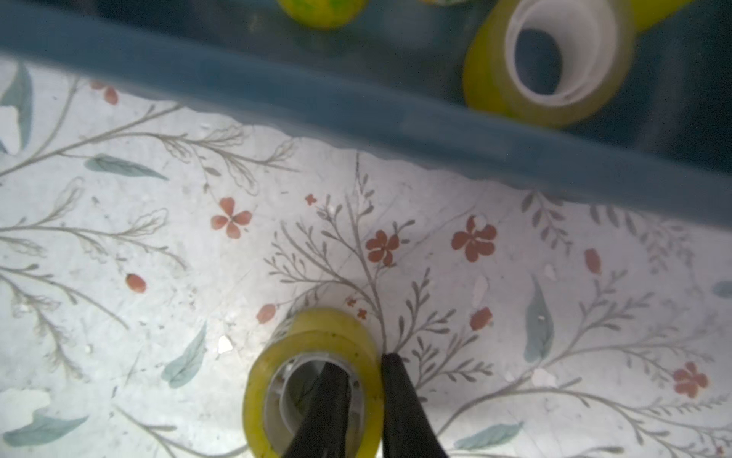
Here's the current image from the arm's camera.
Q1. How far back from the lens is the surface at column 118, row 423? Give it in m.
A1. 0.099m.

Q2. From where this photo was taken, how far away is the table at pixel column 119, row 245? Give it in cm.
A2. 9.6cm.

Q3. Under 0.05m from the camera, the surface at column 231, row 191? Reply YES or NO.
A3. NO.

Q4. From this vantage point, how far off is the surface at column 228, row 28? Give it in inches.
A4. 3.6in.

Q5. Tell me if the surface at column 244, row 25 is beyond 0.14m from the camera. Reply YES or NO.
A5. NO.

